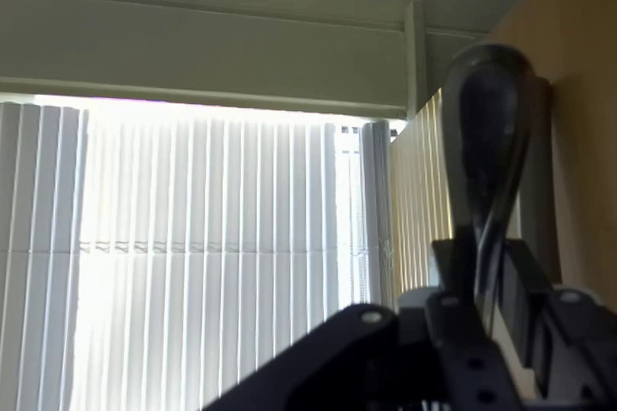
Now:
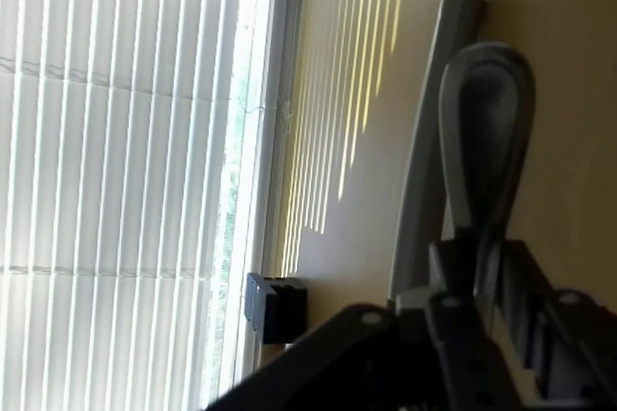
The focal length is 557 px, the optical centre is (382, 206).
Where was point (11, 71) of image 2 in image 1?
[163, 251]
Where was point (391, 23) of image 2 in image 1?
hidden
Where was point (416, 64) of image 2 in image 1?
hidden
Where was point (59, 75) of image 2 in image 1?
[200, 249]
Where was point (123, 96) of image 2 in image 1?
[250, 258]
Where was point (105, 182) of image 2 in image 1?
[240, 336]
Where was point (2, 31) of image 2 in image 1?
[157, 221]
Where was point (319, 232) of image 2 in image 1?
hidden
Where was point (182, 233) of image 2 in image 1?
hidden
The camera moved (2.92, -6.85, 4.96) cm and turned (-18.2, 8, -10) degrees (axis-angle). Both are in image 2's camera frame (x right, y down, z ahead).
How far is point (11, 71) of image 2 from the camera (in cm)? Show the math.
In image 1: (163, 251)
Lens distortion: small
Corrected for the turn = (163, 251) rotated by (18.2, -8, 10) degrees = (68, 18)
Shift in x = 68 - 11 = 57 px
Pixels from centre = 68 - 382 = -314 px
Depth = (focal length * move right - pixels from centre * move ahead) / shift = (557 * 2.92 - (-314) * 4.96) / 57 = (1626.44 - (-1557.44)) / 57 = 3183.88 / 57 = 55.9 cm
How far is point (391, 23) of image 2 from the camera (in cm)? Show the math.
In image 1: hidden, so can't triangulate
Depth ≈ 38.7 cm
